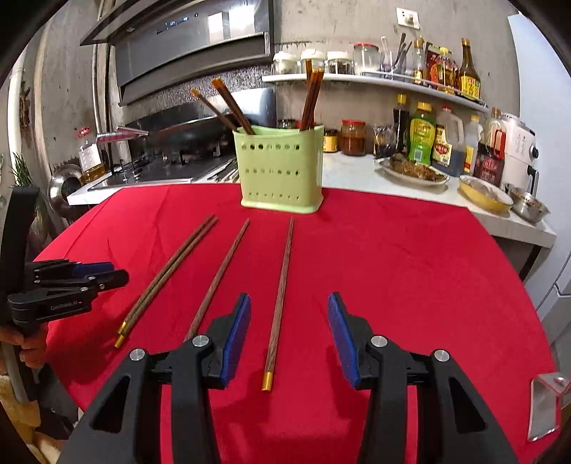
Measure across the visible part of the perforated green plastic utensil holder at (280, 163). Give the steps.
Actual span ~ 13.9 cm
Edge pixels: (238, 169), (322, 169)
Span in the image = 322 - 238 = 84 px
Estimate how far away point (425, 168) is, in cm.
51.1
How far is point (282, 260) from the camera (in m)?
0.260
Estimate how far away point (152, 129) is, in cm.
88.5
